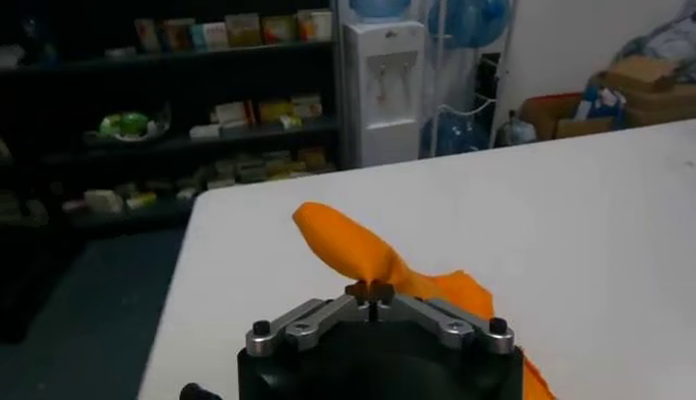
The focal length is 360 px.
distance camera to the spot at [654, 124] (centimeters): 194
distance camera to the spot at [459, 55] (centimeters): 197
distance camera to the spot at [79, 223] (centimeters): 173
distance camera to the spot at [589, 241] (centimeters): 47
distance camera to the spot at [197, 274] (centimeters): 46
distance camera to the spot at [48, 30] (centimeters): 139
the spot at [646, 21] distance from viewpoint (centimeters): 208
